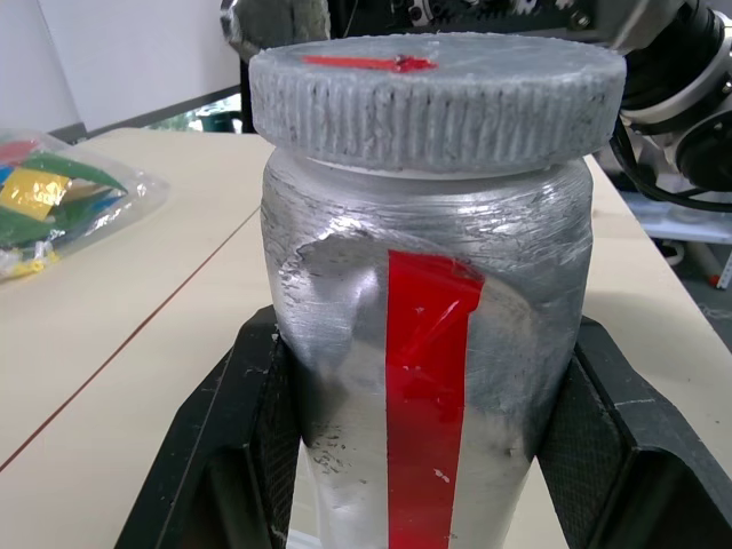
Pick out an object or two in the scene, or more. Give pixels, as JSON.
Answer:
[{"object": "ribbed grey lid", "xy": [435, 97]}]

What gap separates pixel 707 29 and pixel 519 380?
0.785 feet

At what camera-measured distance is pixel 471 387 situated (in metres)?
0.063

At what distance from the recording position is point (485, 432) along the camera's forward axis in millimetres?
68

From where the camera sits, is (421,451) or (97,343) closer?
(421,451)

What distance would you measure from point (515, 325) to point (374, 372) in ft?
0.067

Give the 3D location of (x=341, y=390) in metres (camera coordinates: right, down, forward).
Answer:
(-0.004, 0.018, 0.068)

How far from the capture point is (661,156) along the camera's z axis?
282 millimetres

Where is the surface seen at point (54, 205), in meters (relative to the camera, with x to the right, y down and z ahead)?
(-0.262, -0.057, 0.373)

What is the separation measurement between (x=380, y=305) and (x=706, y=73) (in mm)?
251

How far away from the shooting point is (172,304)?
33.3 centimetres

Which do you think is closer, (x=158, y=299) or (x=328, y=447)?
(x=328, y=447)

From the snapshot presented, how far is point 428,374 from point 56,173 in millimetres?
439

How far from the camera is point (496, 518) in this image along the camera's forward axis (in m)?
0.084

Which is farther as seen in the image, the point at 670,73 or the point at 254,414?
the point at 670,73

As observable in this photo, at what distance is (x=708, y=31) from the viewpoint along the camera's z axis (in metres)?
0.211

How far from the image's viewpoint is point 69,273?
14.23 inches

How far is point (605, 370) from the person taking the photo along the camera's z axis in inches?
2.58
